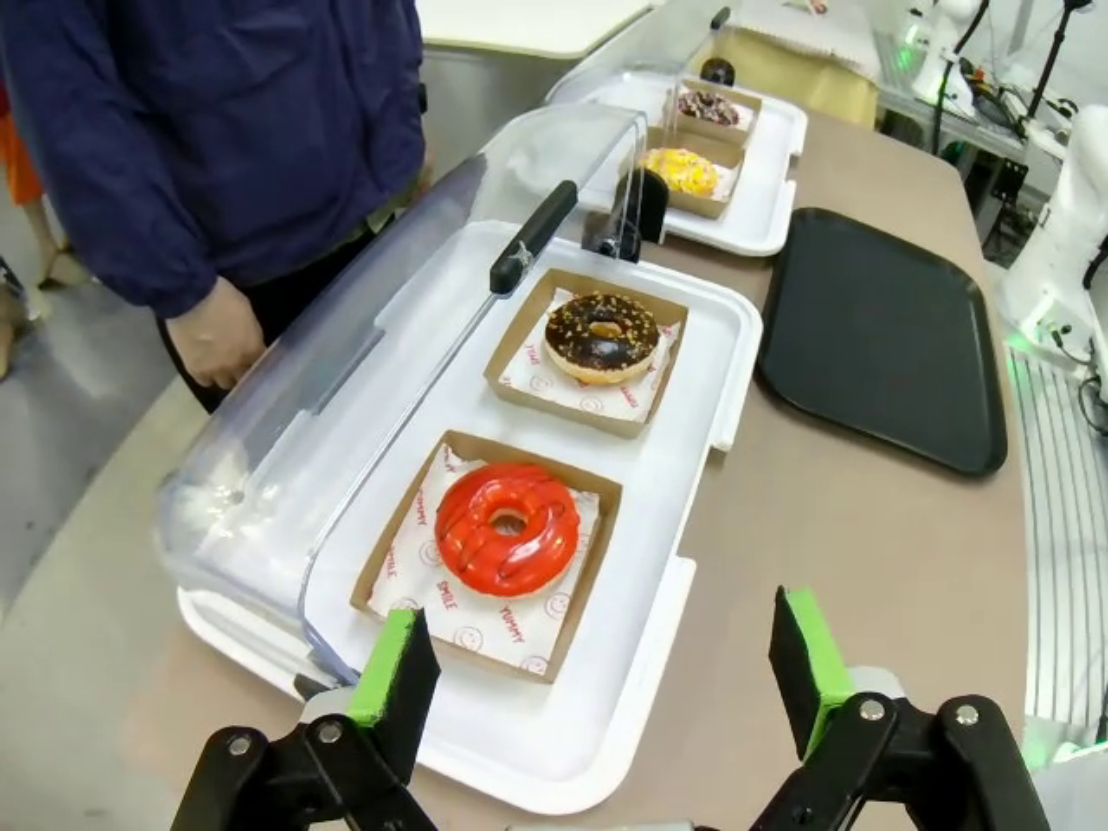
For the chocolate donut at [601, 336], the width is 0.090 m.
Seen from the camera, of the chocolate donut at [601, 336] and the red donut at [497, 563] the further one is the chocolate donut.
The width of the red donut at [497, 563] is 0.088 m.
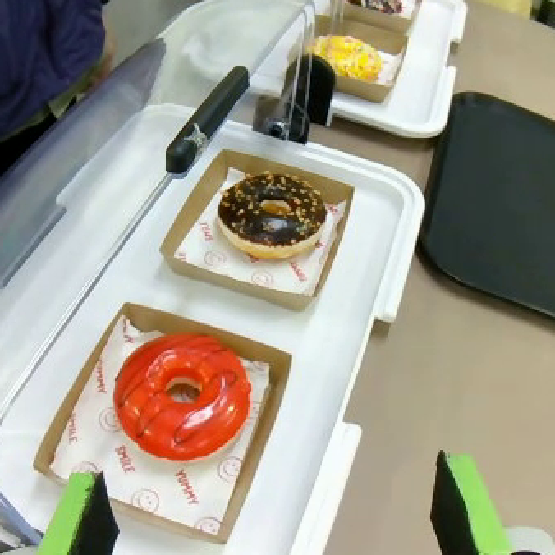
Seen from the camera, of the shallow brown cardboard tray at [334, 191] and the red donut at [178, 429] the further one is the shallow brown cardboard tray.
